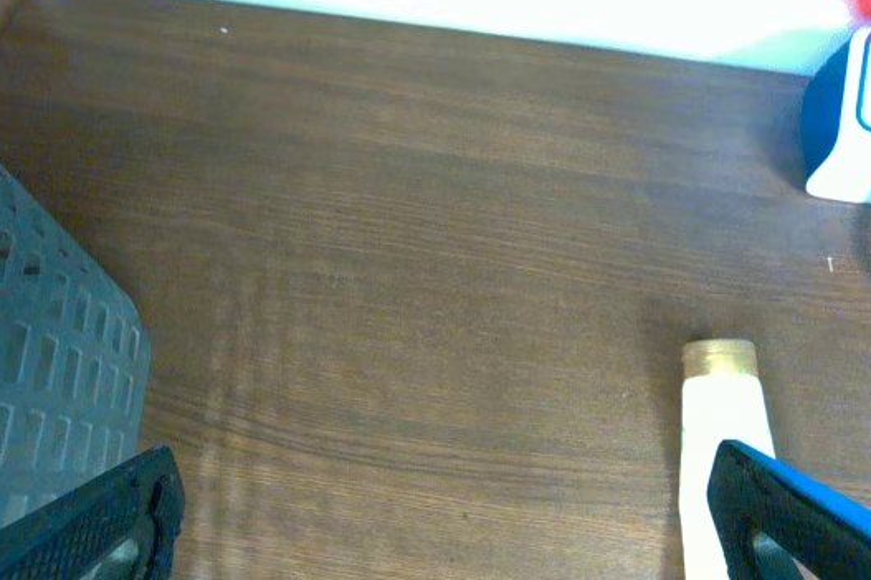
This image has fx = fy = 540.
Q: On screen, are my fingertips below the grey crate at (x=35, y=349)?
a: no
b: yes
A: b
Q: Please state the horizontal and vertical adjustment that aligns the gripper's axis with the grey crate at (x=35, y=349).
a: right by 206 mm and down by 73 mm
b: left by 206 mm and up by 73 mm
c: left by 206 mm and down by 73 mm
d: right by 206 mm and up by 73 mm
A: c
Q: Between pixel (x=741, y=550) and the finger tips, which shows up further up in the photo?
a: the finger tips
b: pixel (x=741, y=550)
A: a
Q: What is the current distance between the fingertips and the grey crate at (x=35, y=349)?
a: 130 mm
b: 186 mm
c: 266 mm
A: c
